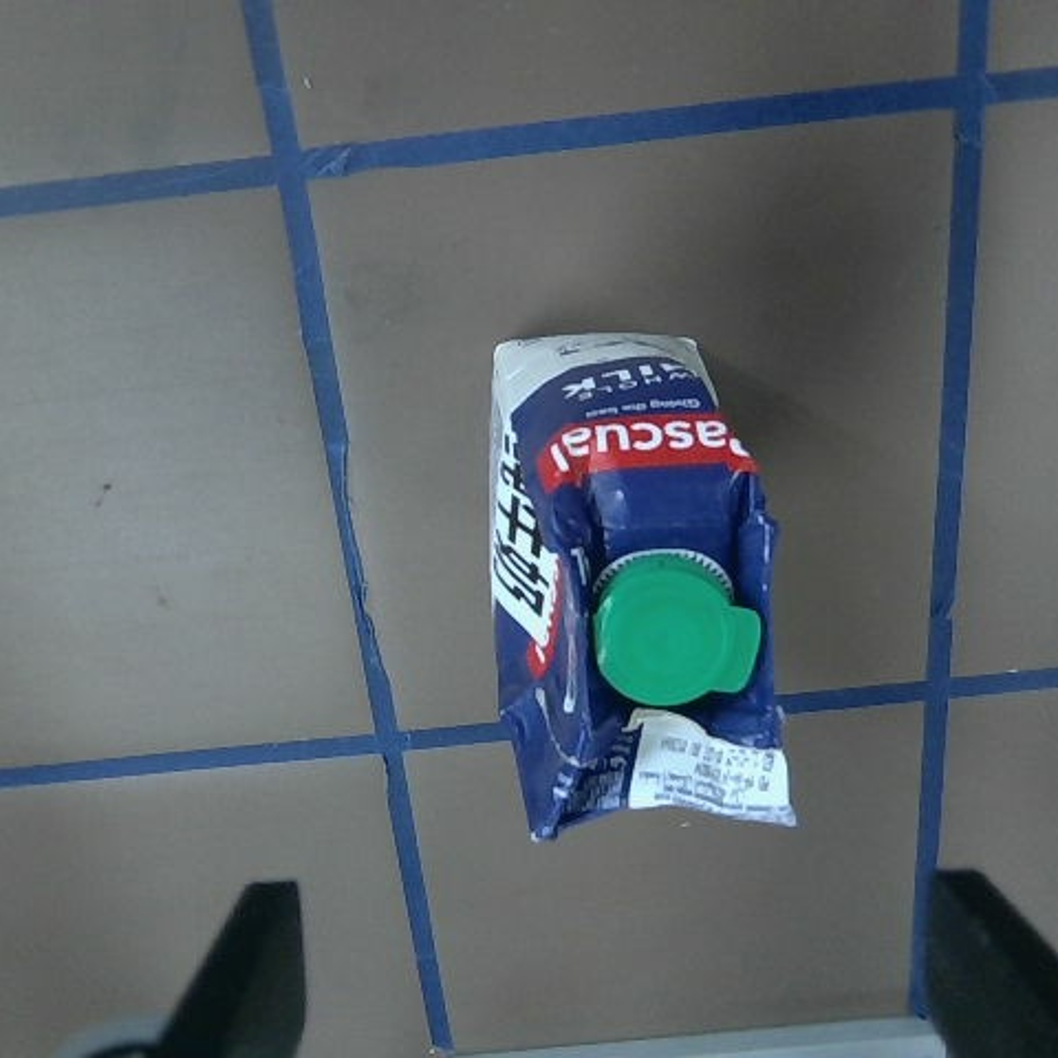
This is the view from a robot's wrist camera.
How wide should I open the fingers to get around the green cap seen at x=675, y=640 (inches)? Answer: 1.4 in
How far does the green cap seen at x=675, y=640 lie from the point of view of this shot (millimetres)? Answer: 215 mm
